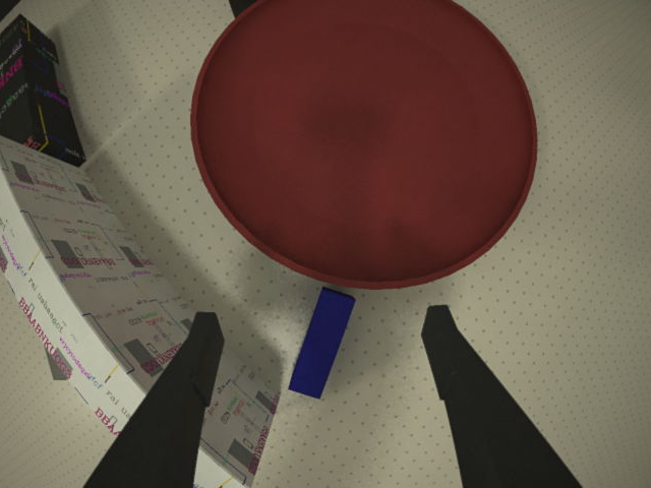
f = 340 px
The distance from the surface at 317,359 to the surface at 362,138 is 15.6cm.
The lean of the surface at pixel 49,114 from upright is 0 deg.
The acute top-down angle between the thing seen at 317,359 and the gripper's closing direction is 70 deg.
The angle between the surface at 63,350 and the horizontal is 0 deg.
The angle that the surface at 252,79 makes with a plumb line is 74 deg.
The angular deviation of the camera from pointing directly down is 3 deg.
